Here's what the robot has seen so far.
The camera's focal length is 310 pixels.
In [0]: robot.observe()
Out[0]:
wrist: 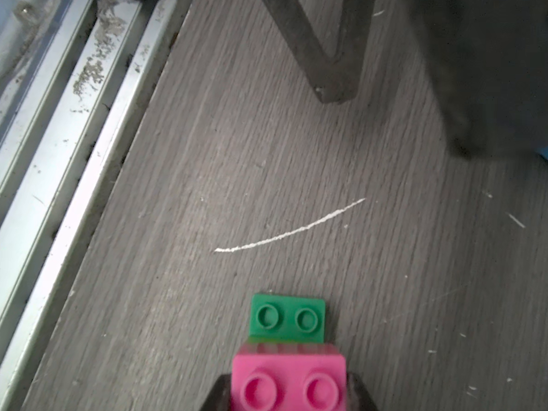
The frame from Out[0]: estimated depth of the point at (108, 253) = 16.4 cm.
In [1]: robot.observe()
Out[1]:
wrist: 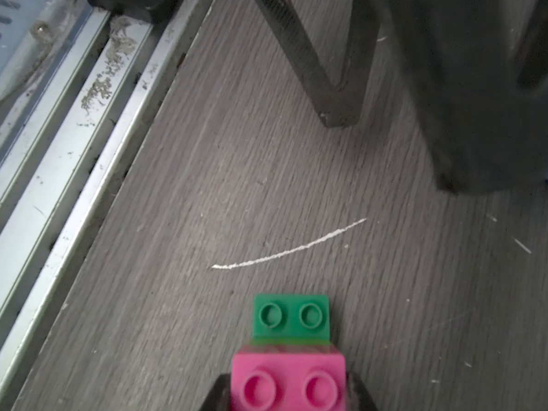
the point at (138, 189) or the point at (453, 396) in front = The point at (453, 396).
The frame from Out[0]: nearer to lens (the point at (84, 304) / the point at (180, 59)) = The point at (84, 304).
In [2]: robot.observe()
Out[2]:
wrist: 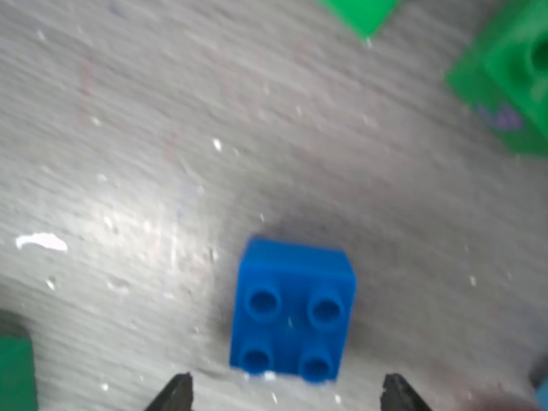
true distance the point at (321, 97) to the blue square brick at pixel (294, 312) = 5.7 cm.
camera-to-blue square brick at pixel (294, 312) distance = 8.2 cm.
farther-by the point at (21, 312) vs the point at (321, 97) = 2.4 cm.
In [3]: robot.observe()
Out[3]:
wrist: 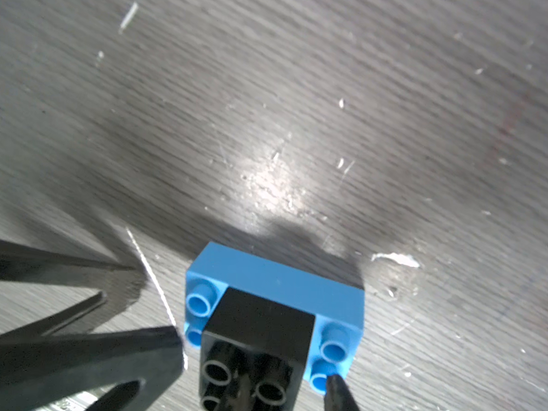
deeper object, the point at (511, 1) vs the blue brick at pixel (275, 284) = The blue brick at pixel (275, 284).
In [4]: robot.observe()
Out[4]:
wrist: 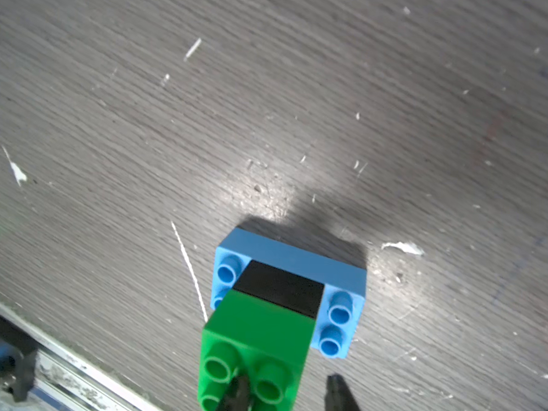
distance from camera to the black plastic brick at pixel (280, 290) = 11.1 cm.
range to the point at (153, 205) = 15.8 cm.
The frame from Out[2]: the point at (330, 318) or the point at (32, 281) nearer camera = The point at (330, 318).
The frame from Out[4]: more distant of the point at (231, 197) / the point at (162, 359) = The point at (162, 359).
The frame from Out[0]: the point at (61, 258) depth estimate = 16.5 cm.
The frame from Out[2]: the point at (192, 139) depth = 9.4 cm.
